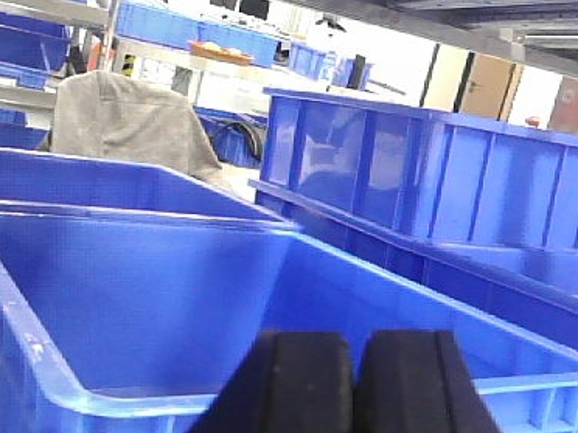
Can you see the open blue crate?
yep

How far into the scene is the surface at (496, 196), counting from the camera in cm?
94.3 centimeters.

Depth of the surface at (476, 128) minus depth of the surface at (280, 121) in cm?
About -31.4 centimeters.

